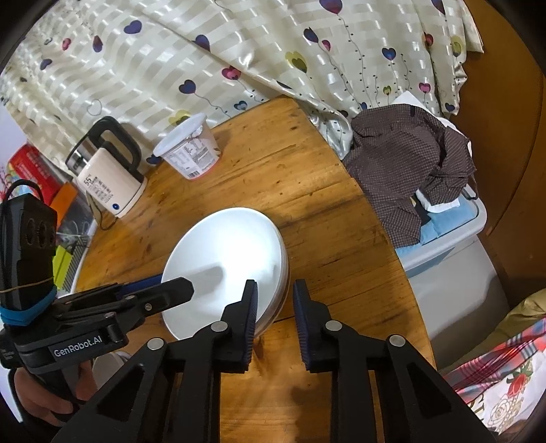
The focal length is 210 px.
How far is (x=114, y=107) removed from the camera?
37.0 centimetres

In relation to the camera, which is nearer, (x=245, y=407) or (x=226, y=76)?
(x=245, y=407)

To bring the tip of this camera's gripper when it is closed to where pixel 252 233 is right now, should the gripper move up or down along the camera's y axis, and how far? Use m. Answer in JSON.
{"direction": "up", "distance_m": 0.035}

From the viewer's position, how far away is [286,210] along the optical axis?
0.23 meters

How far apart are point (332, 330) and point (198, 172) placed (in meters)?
0.35

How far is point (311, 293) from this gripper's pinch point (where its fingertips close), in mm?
53

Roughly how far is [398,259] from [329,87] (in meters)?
0.51

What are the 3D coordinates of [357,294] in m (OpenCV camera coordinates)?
(0.067, 0.050, 0.152)

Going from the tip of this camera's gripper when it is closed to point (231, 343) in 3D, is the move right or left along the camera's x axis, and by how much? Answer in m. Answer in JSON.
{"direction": "left", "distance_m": 0.017}

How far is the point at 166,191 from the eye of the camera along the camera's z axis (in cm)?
40.6

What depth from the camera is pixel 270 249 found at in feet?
0.53

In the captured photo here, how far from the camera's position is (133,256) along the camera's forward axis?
12.86 inches

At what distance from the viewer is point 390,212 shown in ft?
1.52

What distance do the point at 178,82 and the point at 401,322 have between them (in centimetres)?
66.3

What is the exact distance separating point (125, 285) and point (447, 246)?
2.121 ft

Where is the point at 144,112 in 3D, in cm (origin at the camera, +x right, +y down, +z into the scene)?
(-35.9, -33.4, 43.6)

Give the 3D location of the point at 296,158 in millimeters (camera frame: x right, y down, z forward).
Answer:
(33, -101, 277)

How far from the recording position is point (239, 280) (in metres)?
0.18

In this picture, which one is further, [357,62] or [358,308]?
[357,62]

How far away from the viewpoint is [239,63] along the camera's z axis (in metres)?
0.35

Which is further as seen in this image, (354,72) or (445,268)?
(445,268)

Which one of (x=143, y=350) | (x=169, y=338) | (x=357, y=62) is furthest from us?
(x=357, y=62)

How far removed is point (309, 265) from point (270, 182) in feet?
0.44

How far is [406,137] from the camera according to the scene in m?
0.40

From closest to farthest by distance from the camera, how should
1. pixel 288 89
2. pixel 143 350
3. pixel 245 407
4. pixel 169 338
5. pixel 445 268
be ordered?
pixel 143 350 → pixel 245 407 → pixel 169 338 → pixel 288 89 → pixel 445 268

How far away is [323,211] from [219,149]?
290 millimetres

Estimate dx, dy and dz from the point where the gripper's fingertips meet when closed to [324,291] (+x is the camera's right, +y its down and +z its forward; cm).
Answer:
(4.1, 1.3, 3.6)
